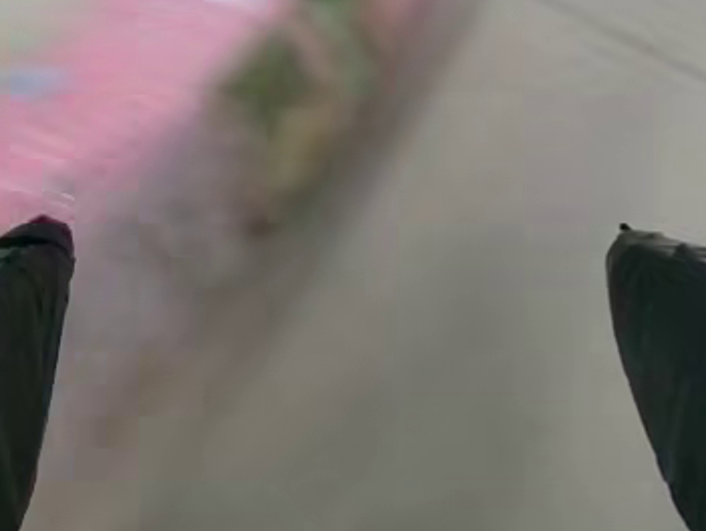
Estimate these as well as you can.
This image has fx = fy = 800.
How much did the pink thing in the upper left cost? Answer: I can't tell its price from the photo.
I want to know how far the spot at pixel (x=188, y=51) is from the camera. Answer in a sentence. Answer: Judging by eye, the spot at pixel (x=188, y=51) is 182 mm from the camera.
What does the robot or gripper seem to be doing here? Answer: Unclear, perhaps moving over a surface
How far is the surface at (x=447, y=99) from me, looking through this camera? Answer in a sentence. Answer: From where the picture was taken, the surface at (x=447, y=99) is about 243 mm away.
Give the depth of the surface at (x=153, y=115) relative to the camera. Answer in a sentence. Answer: The camera is separated from the surface at (x=153, y=115) by 169 mm.
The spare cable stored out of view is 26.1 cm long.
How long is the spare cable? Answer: The spare cable is 26.1 cm long.
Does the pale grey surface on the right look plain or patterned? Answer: It looks mostly plain, with a faint darker line near the top right corner.
